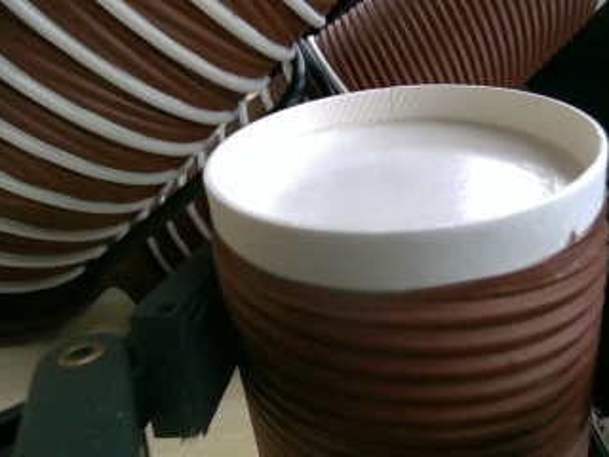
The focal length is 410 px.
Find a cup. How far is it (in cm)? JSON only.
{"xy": [337, 244], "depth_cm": 5.3}
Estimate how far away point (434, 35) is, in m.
0.160
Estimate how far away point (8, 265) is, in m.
0.127
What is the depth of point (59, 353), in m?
0.064
